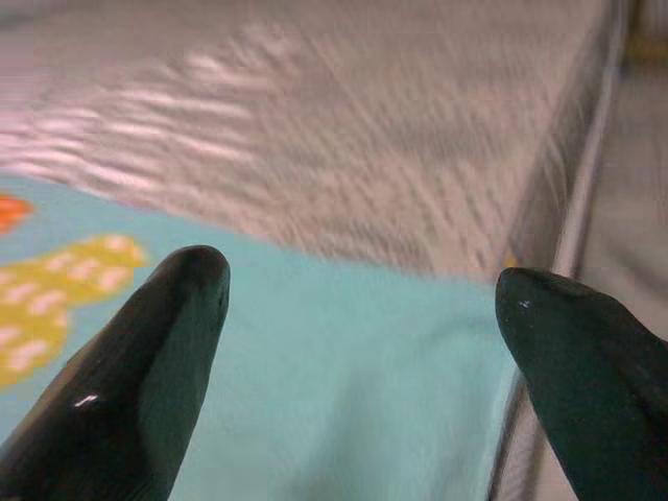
Q: From the camera, how far is the spot at pixel column 432, row 64?
A: Around 19.2 in
Q: From the camera, how far is the teal cloth at pixel column 344, row 387?
A: Around 7.5 in
Q: From the camera, how far is the spot at pixel column 592, row 366?
A: Around 2.7 in
Q: From the camera, how far is the spot at pixel column 453, row 475?
A: Around 6.3 in
Q: From the camera, how far is the spot at pixel column 273, row 182?
A: Around 13.5 in
Q: From the camera, how far is the spot at pixel column 190, row 218?
A: Around 12.5 in
